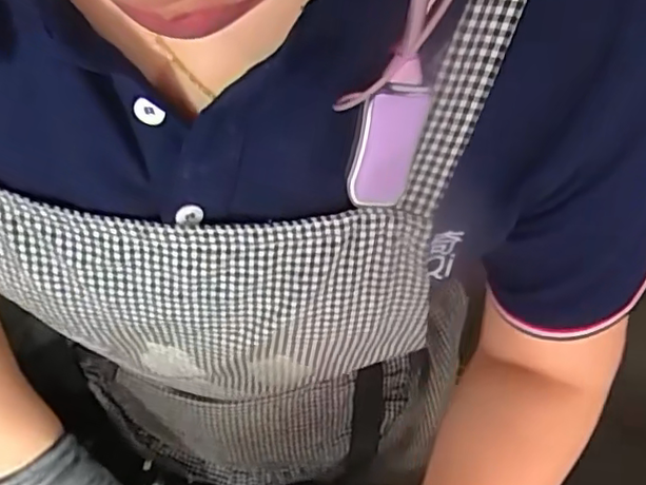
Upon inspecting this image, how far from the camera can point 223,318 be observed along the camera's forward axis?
12.30 inches

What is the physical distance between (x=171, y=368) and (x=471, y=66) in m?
0.240

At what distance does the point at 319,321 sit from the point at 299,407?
0.207 m

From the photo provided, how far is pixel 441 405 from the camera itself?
1.895 ft

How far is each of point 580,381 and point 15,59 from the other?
1.164 ft

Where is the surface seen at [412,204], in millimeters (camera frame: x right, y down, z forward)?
(38, -16, 273)

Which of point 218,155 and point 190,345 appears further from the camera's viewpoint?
point 190,345

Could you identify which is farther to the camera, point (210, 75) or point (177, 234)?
point (177, 234)

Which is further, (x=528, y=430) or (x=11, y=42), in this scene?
(x=528, y=430)

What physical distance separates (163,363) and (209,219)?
127 millimetres

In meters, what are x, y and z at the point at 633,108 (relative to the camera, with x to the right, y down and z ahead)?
(0.123, -0.053, 0.256)

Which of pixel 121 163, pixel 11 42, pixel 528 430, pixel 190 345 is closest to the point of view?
pixel 11 42

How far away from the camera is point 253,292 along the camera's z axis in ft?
0.985

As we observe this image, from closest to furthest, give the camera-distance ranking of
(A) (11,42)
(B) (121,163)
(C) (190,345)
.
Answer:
(A) (11,42) < (B) (121,163) < (C) (190,345)

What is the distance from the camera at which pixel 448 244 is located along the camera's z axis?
11.68 inches

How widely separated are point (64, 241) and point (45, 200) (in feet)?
0.075

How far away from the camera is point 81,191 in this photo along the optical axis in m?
0.268

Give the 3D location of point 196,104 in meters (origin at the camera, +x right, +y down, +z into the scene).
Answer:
(-0.049, -0.054, 0.252)

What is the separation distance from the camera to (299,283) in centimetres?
29.7

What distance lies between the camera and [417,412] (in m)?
0.591

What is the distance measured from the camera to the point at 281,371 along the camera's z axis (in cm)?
36.2

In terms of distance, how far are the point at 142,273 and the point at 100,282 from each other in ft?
0.070

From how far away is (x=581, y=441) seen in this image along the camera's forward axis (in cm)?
40.6
